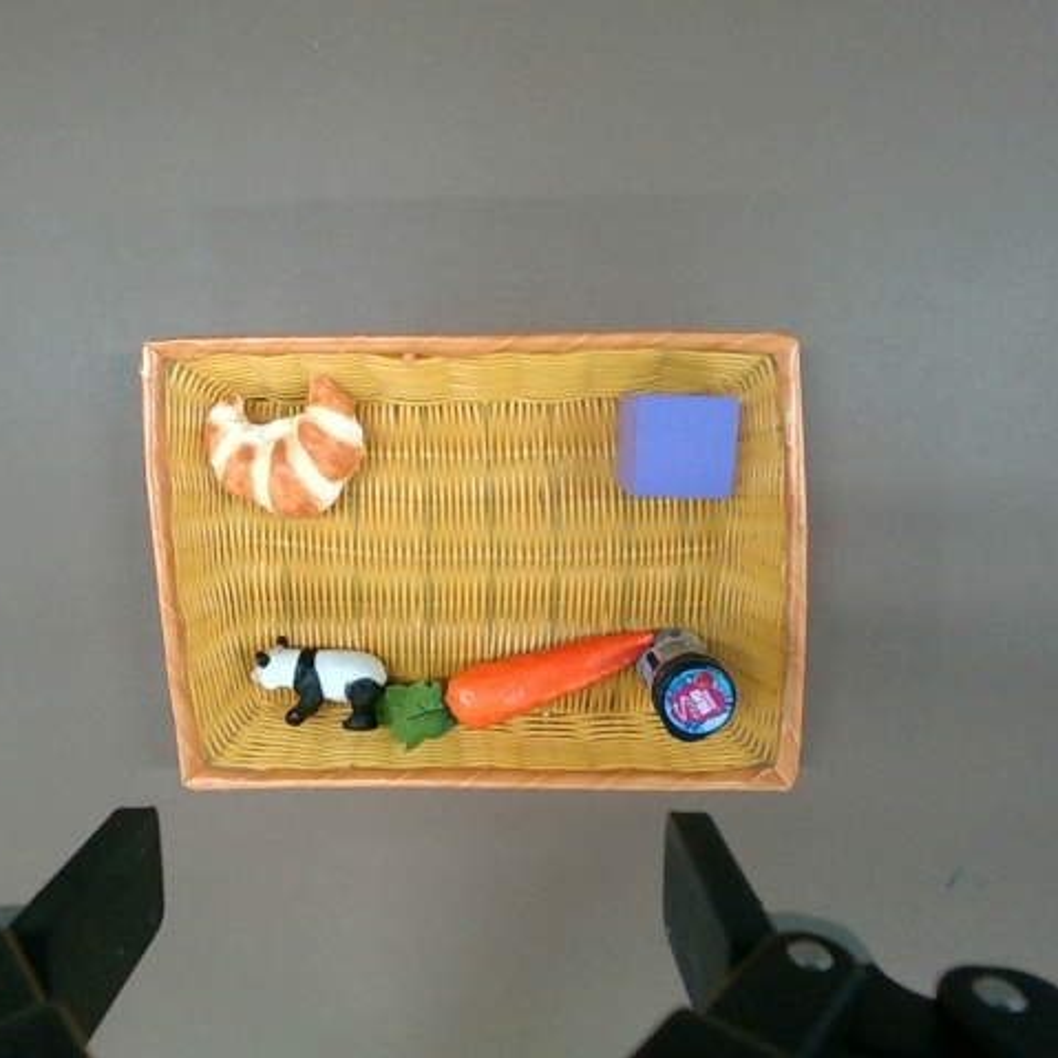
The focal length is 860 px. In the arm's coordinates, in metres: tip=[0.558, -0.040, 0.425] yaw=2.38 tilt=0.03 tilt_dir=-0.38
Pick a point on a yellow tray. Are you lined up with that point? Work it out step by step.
Yellow tray: pixel (482, 540)
Spot straight below the gripper: (467, 570)
Error right in the picture ≈ 0.010 m
Error up in the picture ≈ 0.020 m
Picture right, in the arm's axes = (cos(yaw), sin(yaw)) = (cos(2.38), sin(2.38)) = (-0.724, 0.690)
Picture up, in the arm's axes = (-sin(yaw), cos(yaw)) = (-0.690, -0.724)
Move = error right × picture right + error up × picture up = 0.010 × (-0.724, 0.690) + 0.020 × (-0.690, -0.724) = (-0.021, -0.008) m
Target = tip + move = (0.558, -0.040) + (-0.021, -0.008) = (0.537, -0.048) m
Length of the move = √((-0.021)² + (-0.008)²) = 0.022 m
Lined up (within 0.02 m)? 0.022 ≥ 0.02, so no
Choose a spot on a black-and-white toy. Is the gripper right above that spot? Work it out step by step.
Black-and-white toy: pixel (323, 674)
Spot straight below the gripper: (467, 570)
Error right in the picture ≈ -0.096 m
Error up in the picture ≈ -0.065 m
Picture right, in the arm's axes = (cos(yaw), sin(yaw)) = (cos(2.38), sin(2.38)) = (-0.724, 0.690)
Picture up, in the arm's axes = (-sin(yaw), cos(yaw)) = (-0.690, -0.724)
Move = error right × picture right + error up × picture up = -0.096 × (-0.724, 0.690) + (-0.065) × (-0.690, -0.724) = (0.114, -0.019) m
Target = tip + move = (0.558, -0.040) + (0.114, -0.019) = (0.672, -0.059) m
Length of the move = √(0.114² + (-0.019)²) = 0.116 m
Lined up (within 0.02 m)? 0.116 ≥ 0.02, so no
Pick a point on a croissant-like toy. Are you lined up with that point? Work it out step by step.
Croissant-like toy: pixel (290, 464)
Spot straight below the gripper: (467, 570)
Error right in the picture ≈ -0.107 m
Error up in the picture ≈ 0.073 m
Picture right, in the arm's axes = (cos(yaw), sin(yaw)) = (cos(2.38), sin(2.38)) = (-0.724, 0.690)
Picture up, in the arm's axes = (-sin(yaw), cos(yaw)) = (-0.690, -0.724)
Move = error right × picture right + error up × picture up = -0.107 × (-0.724, 0.690) + 0.073 × (-0.690, -0.724) = (0.027, -0.127) m
Target = tip + move = (0.558, -0.040) + (0.027, -0.127) = (0.585, -0.167) m
Length of the move = √(0.027² + (-0.127)²) = 0.130 m
Lined up (within 0.02 m)? 0.130 ≥ 0.02, so no
